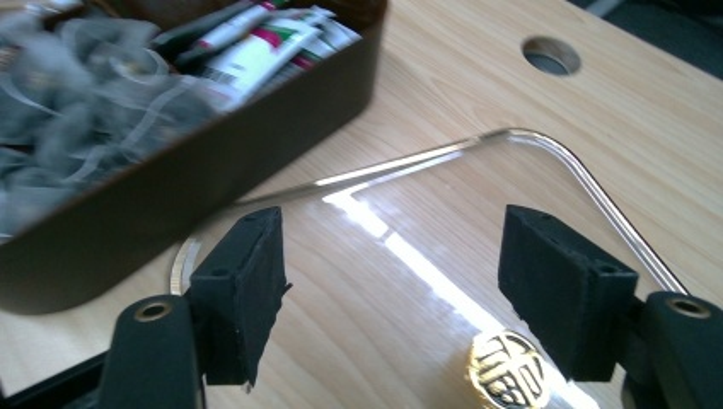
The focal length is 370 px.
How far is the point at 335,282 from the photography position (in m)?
0.190

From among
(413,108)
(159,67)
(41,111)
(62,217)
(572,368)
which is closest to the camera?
(572,368)

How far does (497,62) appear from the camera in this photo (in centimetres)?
29.1

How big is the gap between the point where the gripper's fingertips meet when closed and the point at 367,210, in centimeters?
10.0

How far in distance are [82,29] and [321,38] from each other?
0.392 feet

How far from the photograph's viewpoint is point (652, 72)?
302 mm

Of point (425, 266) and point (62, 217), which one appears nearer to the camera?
point (62, 217)

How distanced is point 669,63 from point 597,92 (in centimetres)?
8.8

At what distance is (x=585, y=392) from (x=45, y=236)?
235mm

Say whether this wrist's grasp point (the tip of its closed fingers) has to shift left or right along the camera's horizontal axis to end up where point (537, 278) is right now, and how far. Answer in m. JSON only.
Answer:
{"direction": "right", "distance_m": 0.031}

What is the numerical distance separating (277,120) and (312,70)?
30mm

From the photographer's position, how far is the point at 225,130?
0.533ft

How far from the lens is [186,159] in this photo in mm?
157

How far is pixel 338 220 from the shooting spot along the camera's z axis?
0.681ft

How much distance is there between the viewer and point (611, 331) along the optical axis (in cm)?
6.9

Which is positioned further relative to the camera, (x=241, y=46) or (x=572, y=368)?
(x=241, y=46)

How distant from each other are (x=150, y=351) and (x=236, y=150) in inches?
5.30

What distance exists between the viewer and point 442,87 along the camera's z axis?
0.270m

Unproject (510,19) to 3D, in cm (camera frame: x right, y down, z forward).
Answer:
(13.1, -16.2, 32.3)

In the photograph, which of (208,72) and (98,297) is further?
(208,72)

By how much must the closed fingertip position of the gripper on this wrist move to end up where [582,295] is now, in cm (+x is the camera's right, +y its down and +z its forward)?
(3.3, 1.1, -4.3)

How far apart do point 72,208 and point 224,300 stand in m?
0.102

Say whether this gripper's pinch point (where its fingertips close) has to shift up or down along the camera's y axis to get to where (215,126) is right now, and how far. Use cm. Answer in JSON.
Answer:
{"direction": "up", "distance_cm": 3.9}

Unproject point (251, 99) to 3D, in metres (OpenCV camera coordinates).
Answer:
(-0.048, -0.046, 0.163)

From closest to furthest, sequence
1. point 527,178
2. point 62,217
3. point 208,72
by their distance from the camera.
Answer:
point 62,217 → point 208,72 → point 527,178

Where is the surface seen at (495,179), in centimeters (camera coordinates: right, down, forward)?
(8.4, -1.5, 23.2)

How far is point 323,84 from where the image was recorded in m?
0.193
